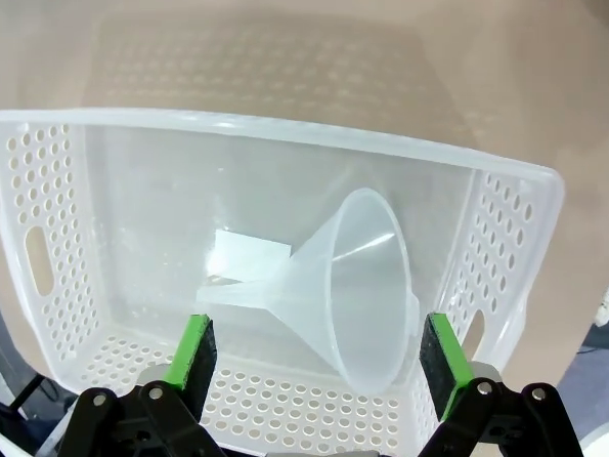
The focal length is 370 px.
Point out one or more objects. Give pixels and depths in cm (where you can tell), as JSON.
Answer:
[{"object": "clear funnel", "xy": [359, 286]}, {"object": "white paper slip", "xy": [244, 257], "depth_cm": 24.9}]

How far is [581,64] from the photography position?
161mm

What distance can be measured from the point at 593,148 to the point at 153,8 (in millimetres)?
290

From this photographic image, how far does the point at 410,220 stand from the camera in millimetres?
220

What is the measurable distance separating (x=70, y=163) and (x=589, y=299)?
0.399 meters

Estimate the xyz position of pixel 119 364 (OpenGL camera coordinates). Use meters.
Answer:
(-0.154, -0.113, -0.268)

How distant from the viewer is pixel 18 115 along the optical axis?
0.511 feet

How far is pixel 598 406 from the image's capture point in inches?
51.31

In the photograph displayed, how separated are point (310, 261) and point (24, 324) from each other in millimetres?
366

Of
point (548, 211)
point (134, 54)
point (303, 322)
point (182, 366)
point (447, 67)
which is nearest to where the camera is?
point (182, 366)

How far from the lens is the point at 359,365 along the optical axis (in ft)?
0.888

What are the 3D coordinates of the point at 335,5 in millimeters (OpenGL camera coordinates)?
(17, 122, -177)

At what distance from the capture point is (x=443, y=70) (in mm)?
182

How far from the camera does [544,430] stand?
7.1cm

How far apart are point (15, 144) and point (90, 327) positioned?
0.553 ft

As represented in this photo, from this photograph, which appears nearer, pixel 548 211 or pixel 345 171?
pixel 548 211

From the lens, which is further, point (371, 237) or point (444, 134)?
point (371, 237)

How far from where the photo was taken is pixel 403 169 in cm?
20.8
